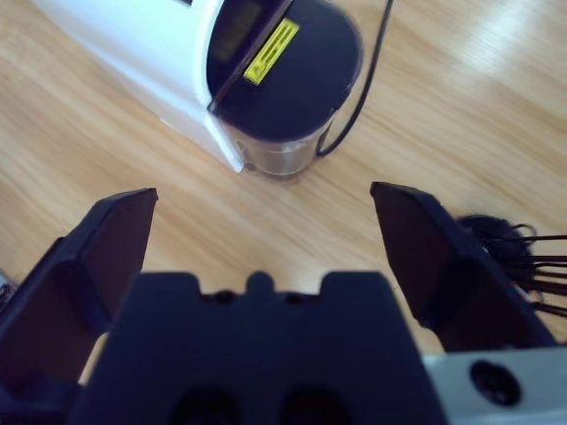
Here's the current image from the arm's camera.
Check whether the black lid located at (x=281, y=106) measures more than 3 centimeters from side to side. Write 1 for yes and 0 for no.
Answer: 1
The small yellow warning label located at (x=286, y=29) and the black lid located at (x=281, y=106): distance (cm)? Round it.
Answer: Around 5 centimeters
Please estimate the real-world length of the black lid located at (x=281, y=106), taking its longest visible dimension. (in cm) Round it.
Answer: Around 10 centimeters
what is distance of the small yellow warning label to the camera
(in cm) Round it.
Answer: Around 19 centimeters
